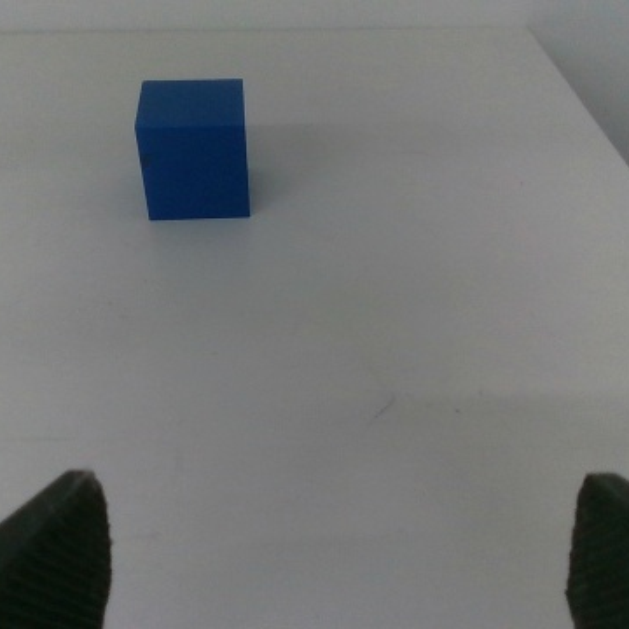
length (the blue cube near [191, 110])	7.1 cm.
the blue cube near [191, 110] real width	4.9 cm.
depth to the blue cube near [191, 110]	37.8 cm.
